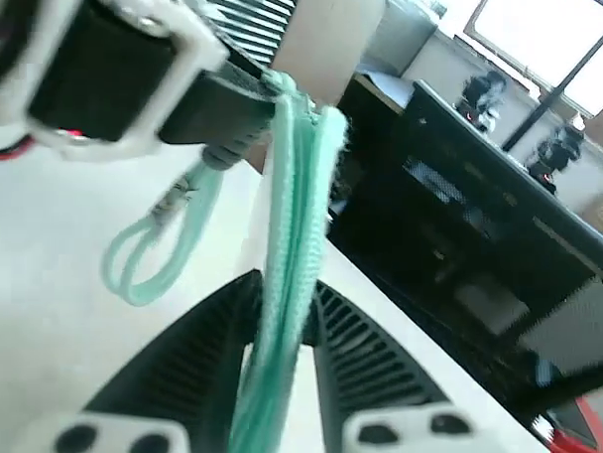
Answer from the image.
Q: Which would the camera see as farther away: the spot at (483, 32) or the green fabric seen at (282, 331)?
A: the spot at (483, 32)
